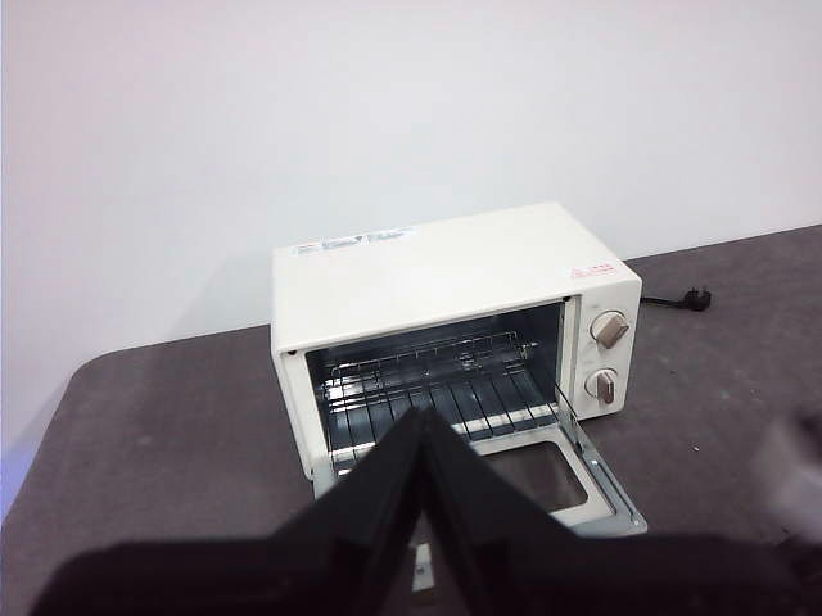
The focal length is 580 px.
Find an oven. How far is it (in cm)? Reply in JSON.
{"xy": [450, 270], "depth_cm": 61.0}
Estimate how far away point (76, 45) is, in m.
0.690
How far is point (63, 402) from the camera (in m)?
0.809
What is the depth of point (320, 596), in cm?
5.2
